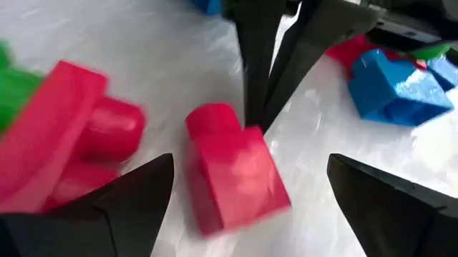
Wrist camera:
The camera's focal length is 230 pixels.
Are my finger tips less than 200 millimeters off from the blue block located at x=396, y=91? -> Yes
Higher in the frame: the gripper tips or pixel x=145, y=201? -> The gripper tips
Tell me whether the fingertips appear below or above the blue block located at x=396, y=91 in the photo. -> Below
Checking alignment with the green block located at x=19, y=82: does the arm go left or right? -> left
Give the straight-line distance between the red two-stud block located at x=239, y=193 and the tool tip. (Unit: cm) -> 2
